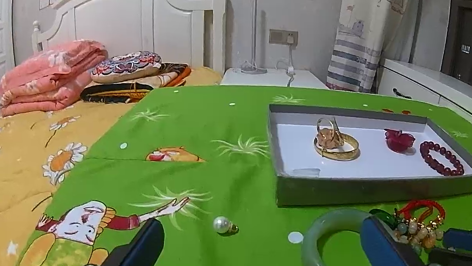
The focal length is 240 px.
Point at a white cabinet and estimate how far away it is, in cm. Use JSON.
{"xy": [457, 95], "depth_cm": 50.3}
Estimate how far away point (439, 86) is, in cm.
58.1
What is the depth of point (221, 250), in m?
0.167
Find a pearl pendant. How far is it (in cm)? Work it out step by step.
Pixel: (224, 225)
Opposite edges: (213, 219), (234, 234)
Size in the image = √((234 − 213)² + (234 − 219)²) = 26 px
Physical size ≈ 2.0 cm
Depth = focal length × physical size ÷ size in the image = 240 × 2.0 ÷ 26 = 18.5 cm
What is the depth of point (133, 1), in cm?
107.4
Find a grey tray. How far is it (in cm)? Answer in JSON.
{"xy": [376, 192], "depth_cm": 20.3}
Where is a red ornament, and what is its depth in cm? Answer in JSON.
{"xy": [399, 139], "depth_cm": 29.0}
